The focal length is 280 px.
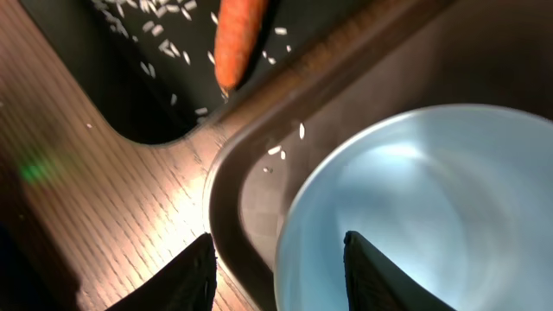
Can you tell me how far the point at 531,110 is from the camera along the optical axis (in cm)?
12.9

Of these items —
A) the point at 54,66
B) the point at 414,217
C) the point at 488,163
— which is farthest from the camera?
the point at 54,66

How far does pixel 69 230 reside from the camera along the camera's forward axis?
167 millimetres

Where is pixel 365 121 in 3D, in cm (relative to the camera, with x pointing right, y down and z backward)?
(4.5, -1.6, -13.8)

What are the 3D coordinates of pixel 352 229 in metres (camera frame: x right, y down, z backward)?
(0.039, 0.037, -0.139)

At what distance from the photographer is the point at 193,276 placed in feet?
0.235

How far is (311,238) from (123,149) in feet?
0.378

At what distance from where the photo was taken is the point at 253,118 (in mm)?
147

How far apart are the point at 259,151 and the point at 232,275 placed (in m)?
0.063

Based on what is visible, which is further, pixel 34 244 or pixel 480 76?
pixel 34 244

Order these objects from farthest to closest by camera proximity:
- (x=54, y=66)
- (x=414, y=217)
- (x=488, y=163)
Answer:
(x=54, y=66) → (x=414, y=217) → (x=488, y=163)

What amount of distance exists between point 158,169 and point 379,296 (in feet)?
0.431

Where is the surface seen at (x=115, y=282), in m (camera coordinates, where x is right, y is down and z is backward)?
(-0.094, 0.077, -0.165)

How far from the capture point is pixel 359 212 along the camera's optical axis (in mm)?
139

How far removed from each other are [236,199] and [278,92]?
60mm

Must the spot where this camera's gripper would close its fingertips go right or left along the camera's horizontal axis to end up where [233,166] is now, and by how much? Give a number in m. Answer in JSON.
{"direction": "left", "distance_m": 0.020}

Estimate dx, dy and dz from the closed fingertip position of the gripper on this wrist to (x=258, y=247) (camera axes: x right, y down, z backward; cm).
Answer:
(-0.8, 1.5, -5.4)

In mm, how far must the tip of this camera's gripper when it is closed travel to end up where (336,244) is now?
54

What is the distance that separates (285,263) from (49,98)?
0.544 ft

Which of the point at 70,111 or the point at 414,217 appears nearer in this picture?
the point at 414,217

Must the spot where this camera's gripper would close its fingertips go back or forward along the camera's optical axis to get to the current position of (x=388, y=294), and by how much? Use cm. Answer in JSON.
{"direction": "back", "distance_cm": 3.5}

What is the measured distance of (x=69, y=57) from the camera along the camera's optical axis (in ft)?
0.385

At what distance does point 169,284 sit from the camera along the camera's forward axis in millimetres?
62

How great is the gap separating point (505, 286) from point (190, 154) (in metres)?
0.162

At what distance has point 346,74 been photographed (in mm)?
137

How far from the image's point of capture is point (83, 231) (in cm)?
16.6

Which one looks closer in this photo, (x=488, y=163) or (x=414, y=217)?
(x=488, y=163)
